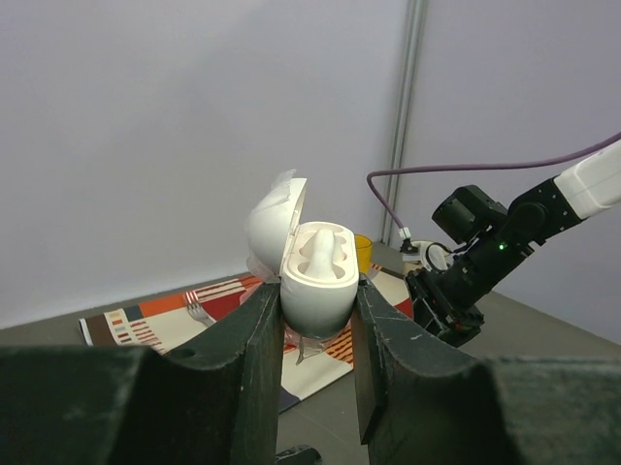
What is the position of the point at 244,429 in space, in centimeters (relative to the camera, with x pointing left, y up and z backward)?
(1.2, -3.4, -6.5)

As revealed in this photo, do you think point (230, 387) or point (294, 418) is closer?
point (230, 387)

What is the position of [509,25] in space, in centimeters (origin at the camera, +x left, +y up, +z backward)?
(-39.5, 42.2, -76.2)

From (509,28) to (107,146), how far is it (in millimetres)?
796

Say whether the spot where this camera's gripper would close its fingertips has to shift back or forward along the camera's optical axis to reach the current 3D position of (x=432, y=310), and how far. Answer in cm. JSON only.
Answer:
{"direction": "forward", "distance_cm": 35.5}

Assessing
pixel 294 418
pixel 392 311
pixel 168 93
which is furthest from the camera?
pixel 168 93

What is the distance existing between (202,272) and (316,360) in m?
0.346

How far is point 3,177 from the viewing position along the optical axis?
530 millimetres

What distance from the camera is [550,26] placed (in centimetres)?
70.5

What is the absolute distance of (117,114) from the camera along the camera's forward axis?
0.597 m

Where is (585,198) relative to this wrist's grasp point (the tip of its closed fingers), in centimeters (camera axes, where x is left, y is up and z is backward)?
(-27.9, 5.6, -24.0)

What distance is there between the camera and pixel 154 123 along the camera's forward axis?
2.085 feet

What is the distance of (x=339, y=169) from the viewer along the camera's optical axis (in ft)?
3.045

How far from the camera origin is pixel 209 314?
2.070ft

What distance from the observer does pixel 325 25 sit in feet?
2.574

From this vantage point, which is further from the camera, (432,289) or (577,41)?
(577,41)

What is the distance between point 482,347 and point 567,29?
59.3 cm

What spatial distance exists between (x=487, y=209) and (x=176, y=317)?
493 mm

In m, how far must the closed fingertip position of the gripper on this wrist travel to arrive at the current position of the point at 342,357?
0.429

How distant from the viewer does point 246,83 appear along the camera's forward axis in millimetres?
717

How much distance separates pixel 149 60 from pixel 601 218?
82.7 centimetres

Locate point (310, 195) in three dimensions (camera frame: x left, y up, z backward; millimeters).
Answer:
(11, 90, -897)

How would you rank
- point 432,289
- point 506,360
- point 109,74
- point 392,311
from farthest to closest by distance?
point 109,74, point 432,289, point 392,311, point 506,360

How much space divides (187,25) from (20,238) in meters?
0.426

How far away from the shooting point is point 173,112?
0.649 m

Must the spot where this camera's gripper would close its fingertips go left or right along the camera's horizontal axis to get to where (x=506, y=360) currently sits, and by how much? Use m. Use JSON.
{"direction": "right", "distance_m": 0.016}

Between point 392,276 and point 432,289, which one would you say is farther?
point 392,276
